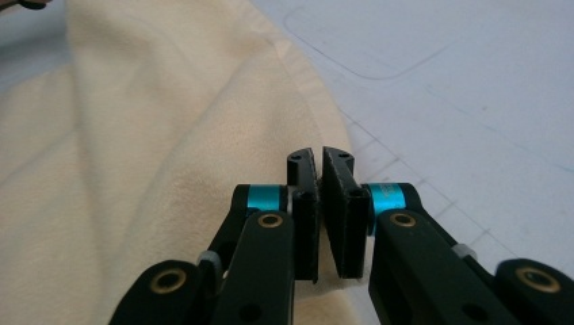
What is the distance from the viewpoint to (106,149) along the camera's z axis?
0.693 feet

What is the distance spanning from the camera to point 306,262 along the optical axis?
0.274 feet

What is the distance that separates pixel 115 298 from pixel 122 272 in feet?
0.037

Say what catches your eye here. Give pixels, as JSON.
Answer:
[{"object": "towel", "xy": [168, 168]}]

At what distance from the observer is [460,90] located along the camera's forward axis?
0.660 feet

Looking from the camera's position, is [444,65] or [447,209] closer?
[447,209]

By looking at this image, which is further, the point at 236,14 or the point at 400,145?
the point at 236,14

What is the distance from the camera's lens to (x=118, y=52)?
0.852ft

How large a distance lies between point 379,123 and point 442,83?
2.34 inches

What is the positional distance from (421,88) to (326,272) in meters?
0.162

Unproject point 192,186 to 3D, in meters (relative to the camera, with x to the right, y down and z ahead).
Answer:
(-0.050, 0.013, 0.157)

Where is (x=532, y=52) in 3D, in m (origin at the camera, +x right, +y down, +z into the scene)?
(0.180, -0.080, 0.214)

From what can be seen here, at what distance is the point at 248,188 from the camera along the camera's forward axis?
0.090 metres

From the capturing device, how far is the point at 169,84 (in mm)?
227

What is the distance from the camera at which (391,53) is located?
9.29 inches

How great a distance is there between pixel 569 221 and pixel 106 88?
1.049ft

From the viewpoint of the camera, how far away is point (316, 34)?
26.9 cm

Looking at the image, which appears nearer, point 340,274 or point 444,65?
point 340,274
